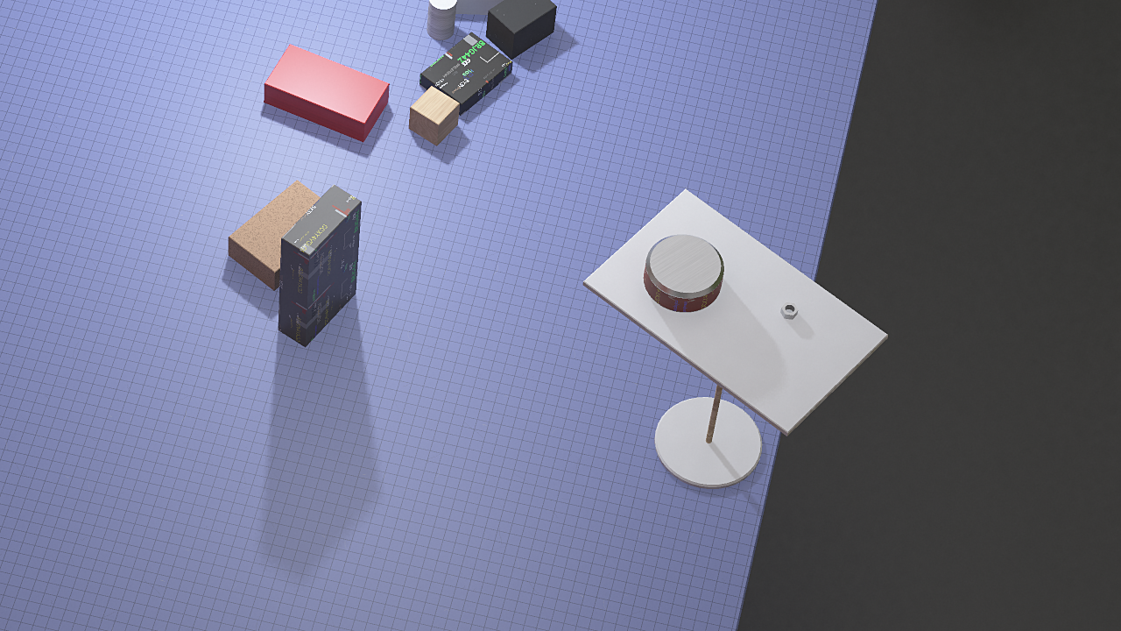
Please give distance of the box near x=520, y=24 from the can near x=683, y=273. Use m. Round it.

0.6

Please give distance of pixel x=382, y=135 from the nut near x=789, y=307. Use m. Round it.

0.7

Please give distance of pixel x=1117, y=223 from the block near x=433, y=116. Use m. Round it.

1.4

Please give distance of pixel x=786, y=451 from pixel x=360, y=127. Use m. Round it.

1.0

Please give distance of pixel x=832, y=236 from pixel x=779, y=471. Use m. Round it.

0.4

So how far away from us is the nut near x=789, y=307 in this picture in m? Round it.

4.1

